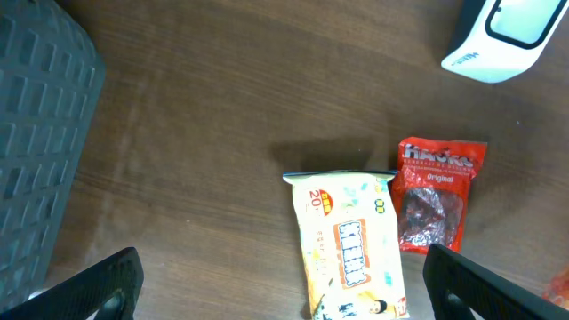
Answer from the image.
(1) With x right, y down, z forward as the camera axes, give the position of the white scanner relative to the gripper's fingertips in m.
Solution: 0.250, -0.185, 0.229
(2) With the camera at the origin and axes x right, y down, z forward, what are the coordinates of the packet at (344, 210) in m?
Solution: 0.070, 0.059, 0.342
